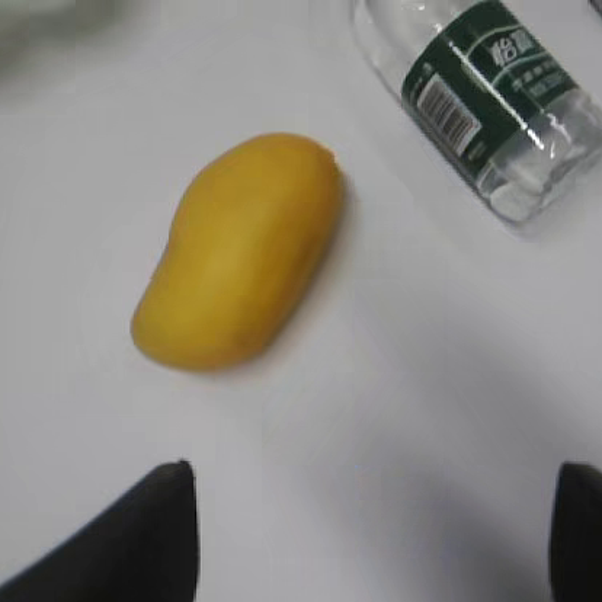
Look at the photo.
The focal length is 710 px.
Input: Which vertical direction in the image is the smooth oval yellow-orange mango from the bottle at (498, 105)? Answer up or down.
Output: down
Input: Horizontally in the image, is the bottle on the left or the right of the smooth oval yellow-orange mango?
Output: right
